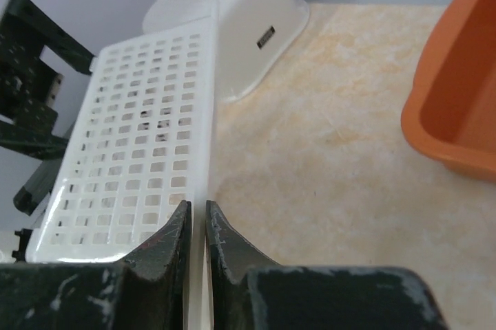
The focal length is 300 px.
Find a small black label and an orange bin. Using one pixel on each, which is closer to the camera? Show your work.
Small black label: pixel (269, 32), depth ≈ 55.7 cm
Orange bin: pixel (450, 119), depth ≈ 32.6 cm
Compare the depths: 32.6 < 55.7
Answer: orange bin
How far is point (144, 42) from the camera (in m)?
0.24
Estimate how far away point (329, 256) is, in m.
0.37
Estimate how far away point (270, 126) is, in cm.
52.4
